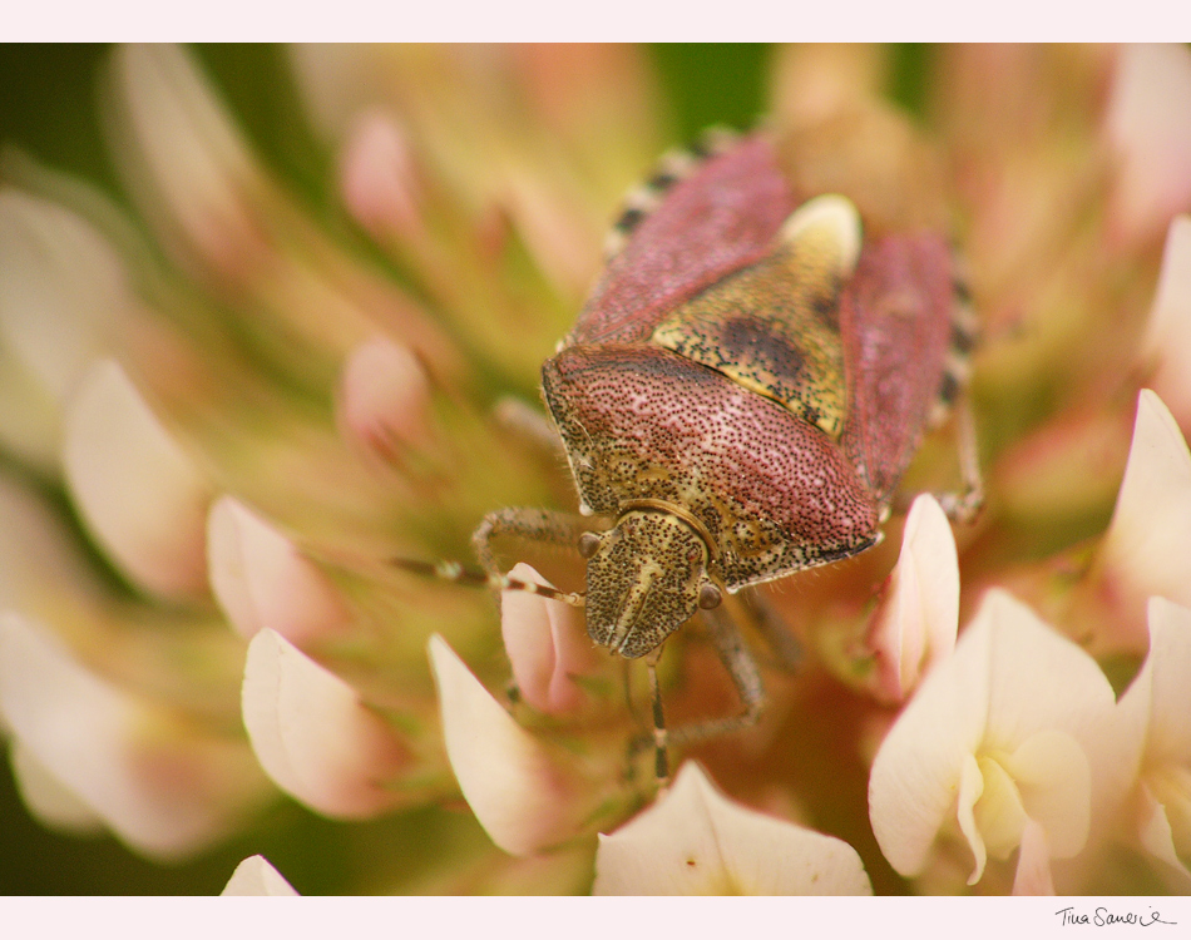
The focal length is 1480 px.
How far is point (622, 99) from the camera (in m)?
0.032
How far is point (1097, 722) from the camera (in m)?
0.022
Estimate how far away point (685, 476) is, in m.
0.025
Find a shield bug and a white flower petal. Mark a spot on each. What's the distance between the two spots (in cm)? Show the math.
Shield bug: at (735, 399), depth ≈ 2.6 cm
White flower petal: at (999, 731), depth ≈ 2.2 cm
Gap across the image ≈ 0.6 cm
Depth gap = 2.6 − 2.2 = 0.4 cm
Straight-line distance = √(gap across the image² + depth gap²) = √(0.6² + 0.4²) = 0.7 cm
